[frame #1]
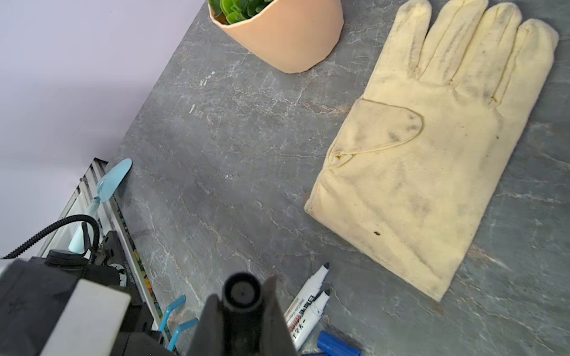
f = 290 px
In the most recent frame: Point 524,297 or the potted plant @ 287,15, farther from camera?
the potted plant @ 287,15
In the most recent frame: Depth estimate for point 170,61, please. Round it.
57 cm
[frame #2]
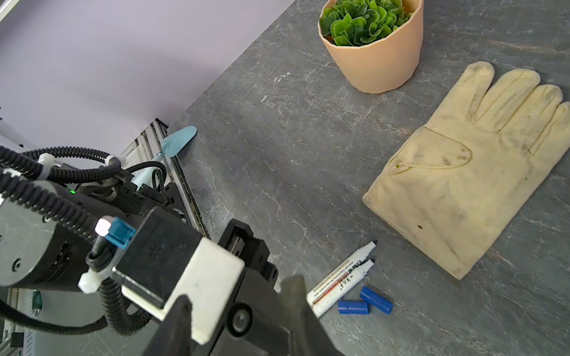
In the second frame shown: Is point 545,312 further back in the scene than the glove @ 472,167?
no
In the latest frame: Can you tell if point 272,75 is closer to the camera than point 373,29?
no
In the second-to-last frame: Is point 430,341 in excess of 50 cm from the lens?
no
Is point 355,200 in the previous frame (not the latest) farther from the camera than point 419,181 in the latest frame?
no
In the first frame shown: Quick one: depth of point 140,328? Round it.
19 cm
